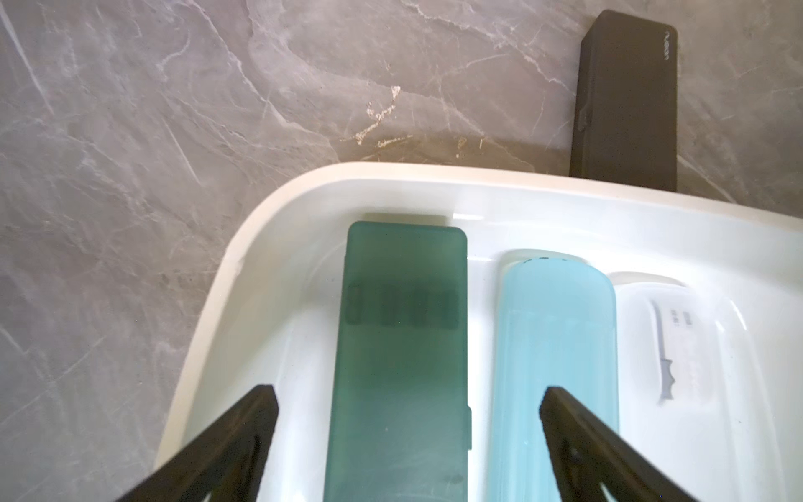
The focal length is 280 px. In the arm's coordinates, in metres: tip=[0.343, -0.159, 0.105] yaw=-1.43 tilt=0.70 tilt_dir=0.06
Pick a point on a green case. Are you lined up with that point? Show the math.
Green case: pixel (400, 426)
Spot straight below the gripper: (397, 371)
Offset right in the picture ≈ 0.002 m
Offset up in the picture ≈ -0.024 m
Picture right, in the arm's axes = (cos(yaw), sin(yaw)) = (cos(-1.43), sin(-1.43)) = (0.140, -0.990)
Picture up, in the arm's axes = (-sin(yaw), cos(yaw)) = (0.990, 0.140)
Move = offset right * picture right + offset up * picture up = 0.002 * (0.140, -0.990) + (-0.024) * (0.990, 0.140) = (-0.023, -0.005) m
Goal = tip + move = (0.343, -0.159) + (-0.023, -0.005) = (0.320, -0.164) m
Distance to move = sqrt((-0.023)^2 + (-0.005)^2) = 0.024 m
Lined up (within 0.02 m)? 0.024 >= 0.02, so no
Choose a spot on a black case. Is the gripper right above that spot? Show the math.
Black case: pixel (625, 110)
Spot straight below the gripper: (397, 371)
Offset right in the picture ≈ 0.182 m
Offset up in the picture ≈ 0.171 m
Picture right, in the arm's axes = (cos(yaw), sin(yaw)) = (cos(-1.43), sin(-1.43)) = (0.140, -0.990)
Picture up, in the arm's axes = (-sin(yaw), cos(yaw)) = (0.990, 0.140)
Move = offset right * picture right + offset up * picture up = 0.182 * (0.140, -0.990) + 0.171 * (0.990, 0.140) = (0.195, -0.156) m
Goal = tip + move = (0.343, -0.159) + (0.195, -0.156) = (0.538, -0.315) m
Distance to move = sqrt(0.195^2 + (-0.156)^2) = 0.250 m
Lined up (within 0.02 m)? 0.250 >= 0.02, so no
